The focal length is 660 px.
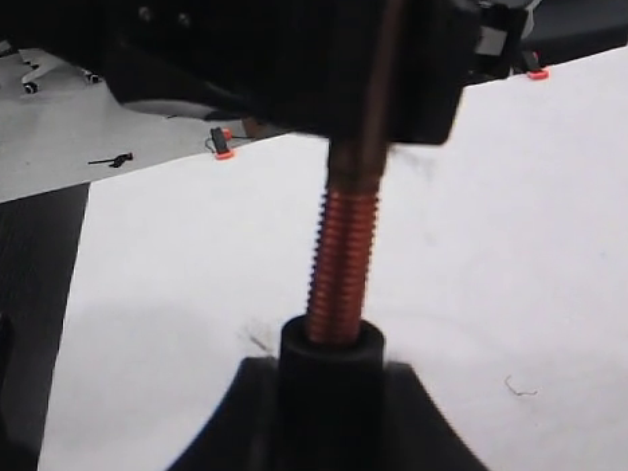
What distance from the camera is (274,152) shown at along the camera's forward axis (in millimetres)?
624

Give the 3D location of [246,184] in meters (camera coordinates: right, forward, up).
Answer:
(-0.060, 0.578, 0.045)

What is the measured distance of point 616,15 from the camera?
1.650 metres

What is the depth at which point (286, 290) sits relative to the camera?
0.433m

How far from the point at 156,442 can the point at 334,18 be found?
1.007ft

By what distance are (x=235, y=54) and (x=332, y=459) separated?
0.220 feet

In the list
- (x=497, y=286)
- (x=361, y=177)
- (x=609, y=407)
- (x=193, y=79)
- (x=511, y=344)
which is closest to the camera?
(x=361, y=177)

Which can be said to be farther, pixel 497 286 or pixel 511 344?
pixel 497 286

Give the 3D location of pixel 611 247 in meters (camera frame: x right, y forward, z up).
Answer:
(0.185, 0.406, -0.008)

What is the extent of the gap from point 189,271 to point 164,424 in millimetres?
145

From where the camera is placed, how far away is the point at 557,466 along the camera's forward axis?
0.286m

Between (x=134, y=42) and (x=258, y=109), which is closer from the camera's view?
(x=258, y=109)

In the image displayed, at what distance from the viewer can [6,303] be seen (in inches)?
19.30

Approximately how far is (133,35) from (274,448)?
0.085 meters

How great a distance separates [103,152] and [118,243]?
7.458 ft

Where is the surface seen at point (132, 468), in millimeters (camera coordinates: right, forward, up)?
(-91, 332, -117)

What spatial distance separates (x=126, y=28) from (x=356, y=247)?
2.72 inches

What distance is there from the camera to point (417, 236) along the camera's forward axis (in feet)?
1.500

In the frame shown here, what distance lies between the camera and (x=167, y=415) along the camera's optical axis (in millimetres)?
359

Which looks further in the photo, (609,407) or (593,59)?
(593,59)

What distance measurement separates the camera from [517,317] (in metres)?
0.369

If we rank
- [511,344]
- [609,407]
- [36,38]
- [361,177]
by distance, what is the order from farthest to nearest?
[511,344]
[609,407]
[36,38]
[361,177]

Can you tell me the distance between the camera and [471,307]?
38.3 cm
